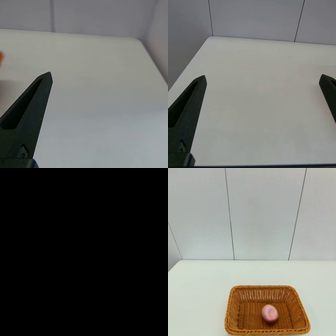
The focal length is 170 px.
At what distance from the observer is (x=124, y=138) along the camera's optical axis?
1.077 ft

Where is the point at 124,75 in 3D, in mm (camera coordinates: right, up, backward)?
(120, 25, -487)

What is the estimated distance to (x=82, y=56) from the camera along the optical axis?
54.9 cm

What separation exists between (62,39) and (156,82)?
0.369m

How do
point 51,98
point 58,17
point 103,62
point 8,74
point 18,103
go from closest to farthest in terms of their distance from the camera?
point 18,103 < point 51,98 < point 8,74 < point 103,62 < point 58,17

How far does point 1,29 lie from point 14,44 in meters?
0.133

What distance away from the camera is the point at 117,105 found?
39.4 cm

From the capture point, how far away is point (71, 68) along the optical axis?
501 millimetres

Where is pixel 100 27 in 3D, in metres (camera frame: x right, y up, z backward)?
(0.065, 0.222, -0.657)

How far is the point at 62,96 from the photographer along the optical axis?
41.0cm

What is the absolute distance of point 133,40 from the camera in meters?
0.668

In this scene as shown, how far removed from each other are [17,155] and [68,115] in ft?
0.972

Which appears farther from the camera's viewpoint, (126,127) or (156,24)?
(156,24)

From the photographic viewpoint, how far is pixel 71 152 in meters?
0.307

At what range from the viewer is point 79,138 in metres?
0.327

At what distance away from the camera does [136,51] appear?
59.9 centimetres

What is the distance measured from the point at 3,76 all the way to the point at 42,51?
0.154 meters

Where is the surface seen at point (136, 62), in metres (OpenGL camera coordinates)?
(0.175, 0.073, -0.546)

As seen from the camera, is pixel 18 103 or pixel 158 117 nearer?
pixel 18 103

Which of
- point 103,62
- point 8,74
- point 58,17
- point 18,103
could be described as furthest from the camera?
point 58,17

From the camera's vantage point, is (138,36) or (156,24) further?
(138,36)

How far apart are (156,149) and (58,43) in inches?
18.03

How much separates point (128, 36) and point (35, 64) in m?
0.395
